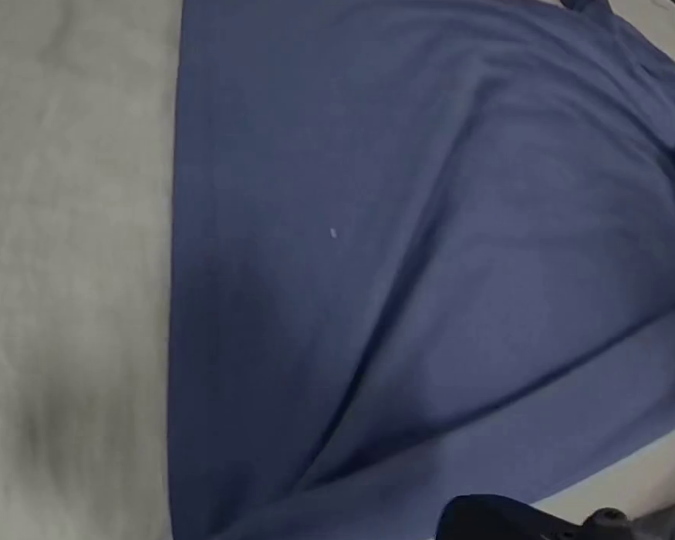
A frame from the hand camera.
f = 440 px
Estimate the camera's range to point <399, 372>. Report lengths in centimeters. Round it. I'd say 18 centimeters.
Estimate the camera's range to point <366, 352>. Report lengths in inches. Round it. Point <366, 352> sits about 7 inches away.
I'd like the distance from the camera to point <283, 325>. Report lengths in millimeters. I'd estimate 180 millimeters.
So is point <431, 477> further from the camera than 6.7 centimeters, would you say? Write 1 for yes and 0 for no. 1
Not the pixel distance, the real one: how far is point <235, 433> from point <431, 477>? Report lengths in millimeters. Somewhere around 81 millimeters.
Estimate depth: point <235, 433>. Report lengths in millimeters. The depth is 154 millimeters.
